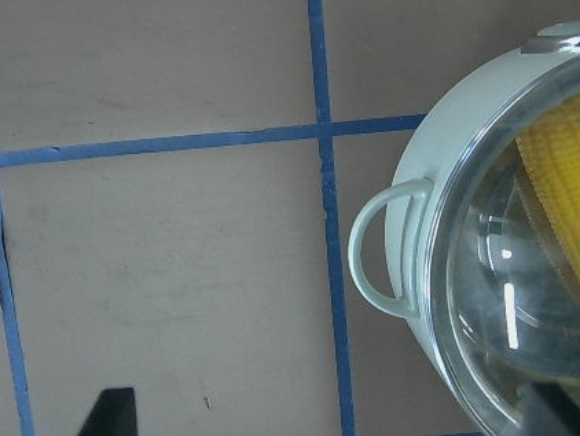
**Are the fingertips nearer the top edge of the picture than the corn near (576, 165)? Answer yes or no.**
No.

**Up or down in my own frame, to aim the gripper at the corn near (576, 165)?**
Up.

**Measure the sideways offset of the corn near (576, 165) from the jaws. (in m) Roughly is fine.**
0.15m right.

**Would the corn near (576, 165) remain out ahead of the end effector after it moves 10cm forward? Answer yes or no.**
Yes.

